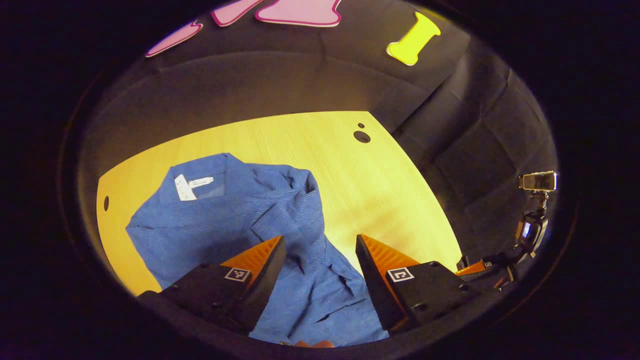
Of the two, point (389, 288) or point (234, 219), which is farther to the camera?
point (234, 219)

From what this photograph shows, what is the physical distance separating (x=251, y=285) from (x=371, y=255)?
8.5 centimetres

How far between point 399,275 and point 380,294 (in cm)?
1.9

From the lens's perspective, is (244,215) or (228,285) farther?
(244,215)

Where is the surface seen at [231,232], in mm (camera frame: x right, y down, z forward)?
(-149, 92, 229)

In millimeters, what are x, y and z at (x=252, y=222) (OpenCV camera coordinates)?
(-115, 74, 248)

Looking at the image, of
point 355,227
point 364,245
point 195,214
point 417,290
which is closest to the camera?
point 417,290

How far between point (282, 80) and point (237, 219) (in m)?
0.31

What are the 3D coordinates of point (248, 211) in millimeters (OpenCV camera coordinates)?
(-123, 54, 253)

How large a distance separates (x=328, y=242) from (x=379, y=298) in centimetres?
20.4

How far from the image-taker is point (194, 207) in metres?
0.22

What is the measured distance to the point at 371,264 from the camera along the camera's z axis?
0.308 ft

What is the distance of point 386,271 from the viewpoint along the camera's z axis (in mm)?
75

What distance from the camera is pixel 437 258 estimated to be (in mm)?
316

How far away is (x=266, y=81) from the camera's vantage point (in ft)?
0.79

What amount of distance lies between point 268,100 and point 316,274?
15.99 inches

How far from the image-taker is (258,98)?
0.28 m

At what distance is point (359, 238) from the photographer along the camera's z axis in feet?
0.44

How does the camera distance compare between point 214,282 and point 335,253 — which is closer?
point 214,282

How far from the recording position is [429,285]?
0.169 feet

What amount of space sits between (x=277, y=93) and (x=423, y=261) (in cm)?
57.6

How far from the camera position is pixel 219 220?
0.750 ft

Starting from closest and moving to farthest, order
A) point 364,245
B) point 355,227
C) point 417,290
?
point 417,290, point 364,245, point 355,227
